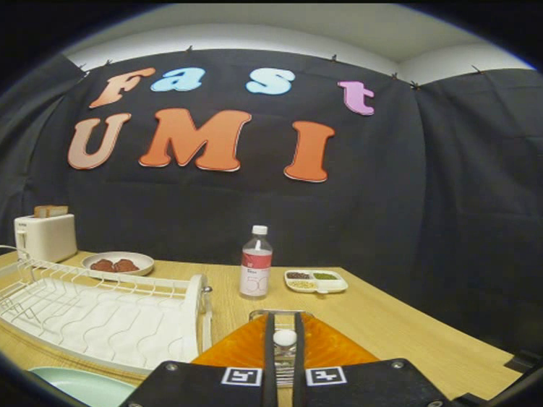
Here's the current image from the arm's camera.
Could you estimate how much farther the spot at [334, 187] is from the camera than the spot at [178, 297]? 40.6 cm
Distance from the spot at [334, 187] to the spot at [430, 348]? 65.7 cm
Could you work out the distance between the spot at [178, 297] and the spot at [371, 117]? 97.5 cm
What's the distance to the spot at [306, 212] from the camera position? 79.5 cm
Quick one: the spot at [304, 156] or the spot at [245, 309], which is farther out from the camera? The spot at [304, 156]
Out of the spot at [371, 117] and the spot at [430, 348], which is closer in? The spot at [430, 348]
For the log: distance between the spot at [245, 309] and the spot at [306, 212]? 46.3 cm
